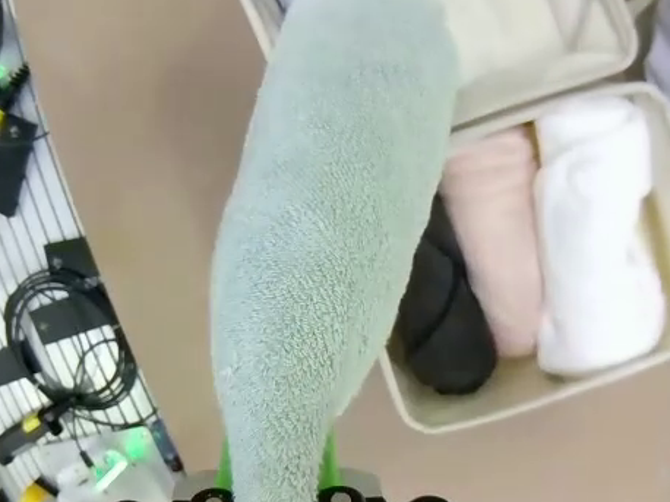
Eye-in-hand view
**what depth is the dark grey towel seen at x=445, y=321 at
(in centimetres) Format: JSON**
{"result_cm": 43.6}

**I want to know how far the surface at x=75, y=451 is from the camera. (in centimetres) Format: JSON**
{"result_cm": 75.3}

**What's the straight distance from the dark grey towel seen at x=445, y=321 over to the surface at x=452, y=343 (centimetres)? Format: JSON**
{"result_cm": 2.1}

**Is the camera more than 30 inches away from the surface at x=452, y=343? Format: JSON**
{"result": false}

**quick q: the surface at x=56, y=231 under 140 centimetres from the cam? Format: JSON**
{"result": true}

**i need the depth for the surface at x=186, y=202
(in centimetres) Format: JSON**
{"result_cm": 53.1}

